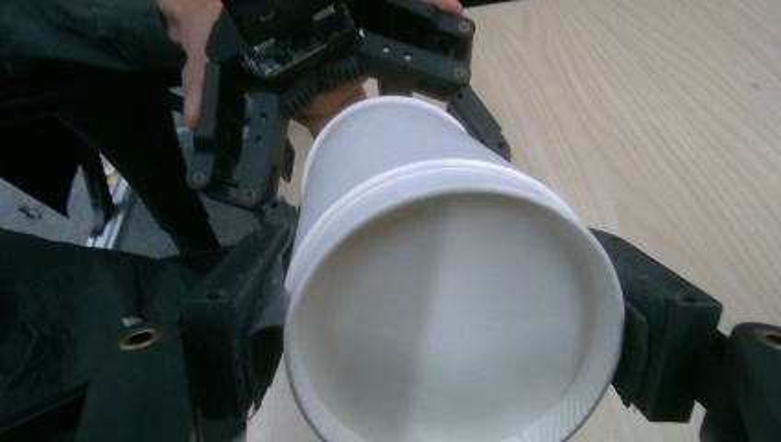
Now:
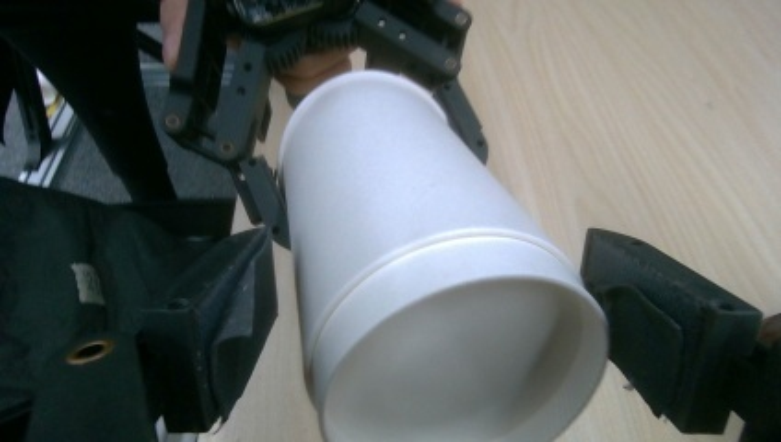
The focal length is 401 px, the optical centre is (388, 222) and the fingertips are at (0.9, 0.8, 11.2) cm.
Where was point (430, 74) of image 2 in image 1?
[441, 87]
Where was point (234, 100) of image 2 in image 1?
[254, 149]
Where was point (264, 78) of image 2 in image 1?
[280, 123]
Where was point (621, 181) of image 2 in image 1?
[664, 177]
